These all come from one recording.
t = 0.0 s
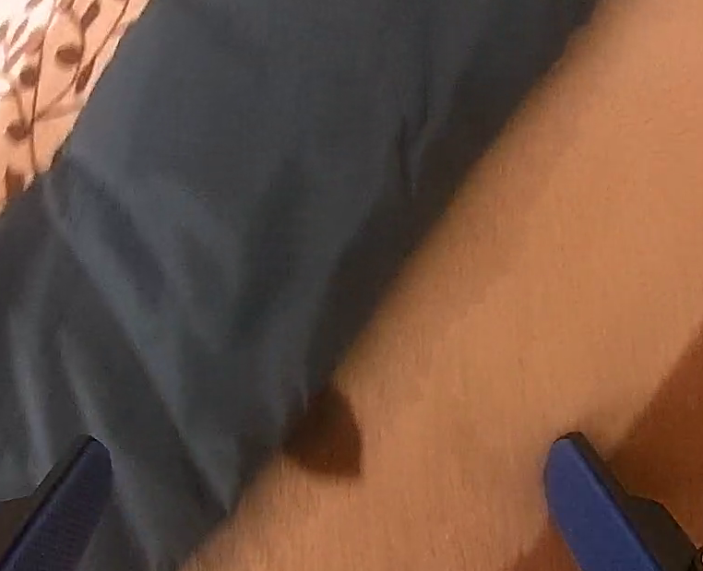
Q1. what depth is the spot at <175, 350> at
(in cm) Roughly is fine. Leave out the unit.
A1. 15

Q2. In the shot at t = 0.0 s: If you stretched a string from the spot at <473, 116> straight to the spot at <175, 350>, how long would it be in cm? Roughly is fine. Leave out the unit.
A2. 10

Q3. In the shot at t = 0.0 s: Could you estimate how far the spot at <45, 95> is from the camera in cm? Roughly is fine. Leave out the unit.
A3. 25

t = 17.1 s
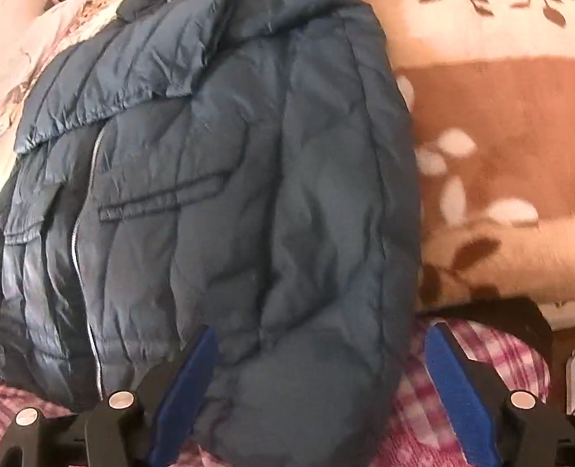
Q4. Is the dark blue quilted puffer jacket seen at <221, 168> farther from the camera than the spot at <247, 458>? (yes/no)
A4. yes

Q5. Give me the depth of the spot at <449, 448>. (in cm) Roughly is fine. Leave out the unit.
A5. 13

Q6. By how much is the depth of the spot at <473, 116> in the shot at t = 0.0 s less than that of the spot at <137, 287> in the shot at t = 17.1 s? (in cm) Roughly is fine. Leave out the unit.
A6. 10

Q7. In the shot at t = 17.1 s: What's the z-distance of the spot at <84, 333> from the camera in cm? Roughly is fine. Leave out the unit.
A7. 27

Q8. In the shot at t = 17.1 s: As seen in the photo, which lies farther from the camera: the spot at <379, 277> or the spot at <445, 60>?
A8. spot at <445, 60>

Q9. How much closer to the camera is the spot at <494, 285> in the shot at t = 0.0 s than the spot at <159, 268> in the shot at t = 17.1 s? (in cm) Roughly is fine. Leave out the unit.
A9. 9

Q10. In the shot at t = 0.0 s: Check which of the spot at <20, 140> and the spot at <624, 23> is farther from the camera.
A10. spot at <20, 140>

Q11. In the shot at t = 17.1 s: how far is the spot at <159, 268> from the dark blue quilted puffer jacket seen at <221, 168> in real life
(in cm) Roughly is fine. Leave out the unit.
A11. 8

